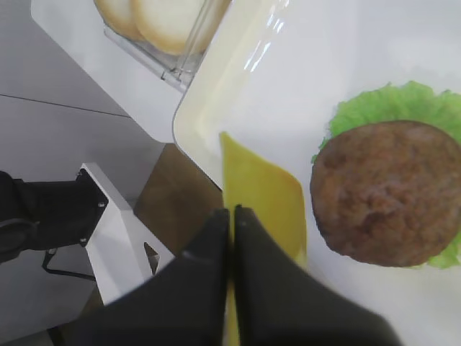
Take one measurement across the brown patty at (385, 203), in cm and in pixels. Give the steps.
Real size ~ 8.6 cm
Opposite edges: (385, 122), (385, 265)
Apparent size = 265 - 122 = 143 px
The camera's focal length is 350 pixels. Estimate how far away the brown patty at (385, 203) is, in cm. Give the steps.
Distance from the camera = focal length * real size / apparent size = 350 * 8.6 / 143 = 21.0 cm
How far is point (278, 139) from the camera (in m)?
0.304
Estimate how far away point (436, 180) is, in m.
0.197
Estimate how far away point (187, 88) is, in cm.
33.8
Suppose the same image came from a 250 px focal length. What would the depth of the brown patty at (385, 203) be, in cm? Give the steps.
Distance from the camera = focal length * real size / apparent size = 250 * 8.6 / 143 = 15.0 cm
